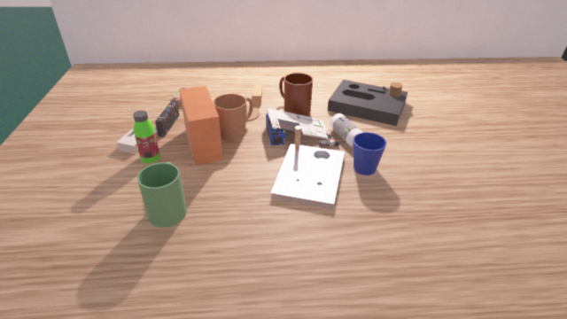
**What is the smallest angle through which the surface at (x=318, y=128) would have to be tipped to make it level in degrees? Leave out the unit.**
19

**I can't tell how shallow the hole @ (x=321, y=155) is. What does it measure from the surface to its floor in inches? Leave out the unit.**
0.6

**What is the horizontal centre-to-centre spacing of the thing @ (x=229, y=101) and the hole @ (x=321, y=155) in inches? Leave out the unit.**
9.8

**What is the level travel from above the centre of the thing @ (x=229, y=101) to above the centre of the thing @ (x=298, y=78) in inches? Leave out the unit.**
8.4

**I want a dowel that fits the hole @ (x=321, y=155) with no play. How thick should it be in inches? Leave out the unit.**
1.6

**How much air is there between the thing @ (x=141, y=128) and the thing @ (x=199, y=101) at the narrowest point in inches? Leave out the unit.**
2.9

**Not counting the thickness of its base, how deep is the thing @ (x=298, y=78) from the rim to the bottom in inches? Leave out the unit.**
3.8

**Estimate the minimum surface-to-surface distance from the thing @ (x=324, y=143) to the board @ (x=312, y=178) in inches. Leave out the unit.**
1.1

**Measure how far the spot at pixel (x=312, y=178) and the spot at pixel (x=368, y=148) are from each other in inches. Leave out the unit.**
6.4

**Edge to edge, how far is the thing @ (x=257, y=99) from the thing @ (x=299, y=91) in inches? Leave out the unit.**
2.1

